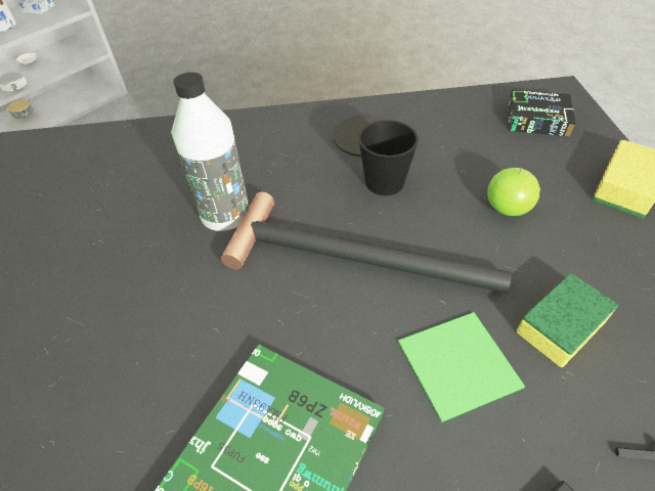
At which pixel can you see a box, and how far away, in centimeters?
[540, 113], 72.2 centimeters

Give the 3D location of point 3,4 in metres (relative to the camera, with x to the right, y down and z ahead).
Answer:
(-1.107, -0.823, 1.647)

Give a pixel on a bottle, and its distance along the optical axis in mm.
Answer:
(209,155), 534 mm

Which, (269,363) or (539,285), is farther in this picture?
(539,285)

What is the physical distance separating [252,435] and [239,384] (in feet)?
0.172

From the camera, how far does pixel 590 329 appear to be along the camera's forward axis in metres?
0.479

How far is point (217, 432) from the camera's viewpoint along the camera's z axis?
1.456 feet

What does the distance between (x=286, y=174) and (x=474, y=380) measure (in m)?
0.379

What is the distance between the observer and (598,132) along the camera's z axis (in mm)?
731

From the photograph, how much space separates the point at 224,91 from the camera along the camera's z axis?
2.034 m

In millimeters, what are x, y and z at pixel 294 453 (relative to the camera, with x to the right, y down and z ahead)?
(-30, 185, 429)

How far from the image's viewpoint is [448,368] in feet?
1.600

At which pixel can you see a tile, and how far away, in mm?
(460,366), 489 mm

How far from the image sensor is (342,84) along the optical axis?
6.689 feet

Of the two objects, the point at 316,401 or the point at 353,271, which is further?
the point at 353,271

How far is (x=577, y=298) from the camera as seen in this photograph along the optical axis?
50.3 cm

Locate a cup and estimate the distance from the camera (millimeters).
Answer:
(387, 142), 659 millimeters

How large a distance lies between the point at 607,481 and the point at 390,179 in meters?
0.393

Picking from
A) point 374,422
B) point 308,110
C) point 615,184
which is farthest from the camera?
point 308,110

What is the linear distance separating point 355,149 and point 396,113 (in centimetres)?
11.9

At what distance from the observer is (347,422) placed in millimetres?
445
